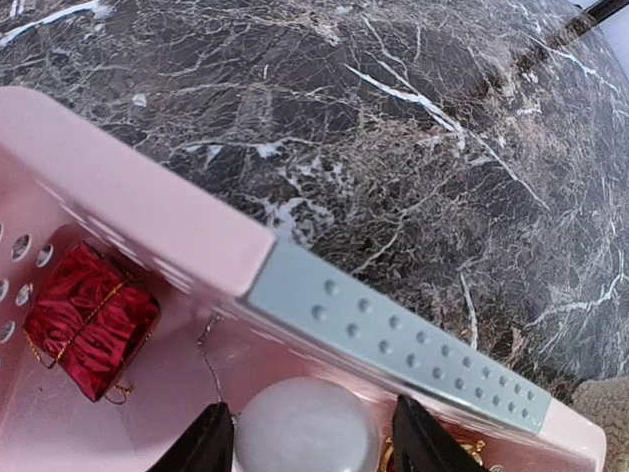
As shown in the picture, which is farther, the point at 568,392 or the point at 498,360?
the point at 568,392

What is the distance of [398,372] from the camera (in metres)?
0.05

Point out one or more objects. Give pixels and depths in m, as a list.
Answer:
- red gift box (89,320): 0.080 m
- white ball (306,431): 0.085 m

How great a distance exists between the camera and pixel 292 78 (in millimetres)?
153

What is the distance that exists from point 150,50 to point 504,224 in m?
0.21

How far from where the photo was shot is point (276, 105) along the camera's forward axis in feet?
0.48

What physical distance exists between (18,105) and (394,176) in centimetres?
15.0

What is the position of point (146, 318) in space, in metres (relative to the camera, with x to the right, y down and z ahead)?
(-0.047, 0.023, 0.087)

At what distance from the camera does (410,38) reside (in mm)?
187

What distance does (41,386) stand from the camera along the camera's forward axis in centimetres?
9.2

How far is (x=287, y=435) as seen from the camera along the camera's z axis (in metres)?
0.08

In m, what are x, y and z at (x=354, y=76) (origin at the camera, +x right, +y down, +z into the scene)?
(0.021, -0.083, 0.165)

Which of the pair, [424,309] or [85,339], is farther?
[424,309]

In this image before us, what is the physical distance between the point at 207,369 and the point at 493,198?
0.17 meters

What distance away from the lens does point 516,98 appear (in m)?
0.22

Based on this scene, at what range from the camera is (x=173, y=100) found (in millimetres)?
132

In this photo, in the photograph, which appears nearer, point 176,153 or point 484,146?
point 176,153
